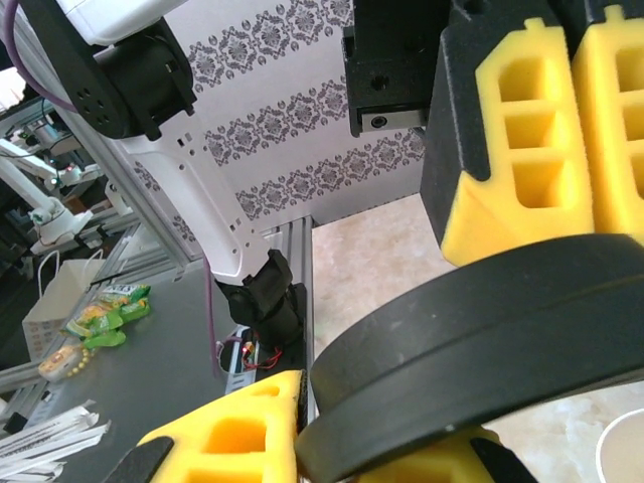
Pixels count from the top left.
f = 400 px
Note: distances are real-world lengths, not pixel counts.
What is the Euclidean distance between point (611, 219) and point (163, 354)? 68.1 cm
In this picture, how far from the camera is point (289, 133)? 72.6 cm
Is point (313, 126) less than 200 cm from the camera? yes
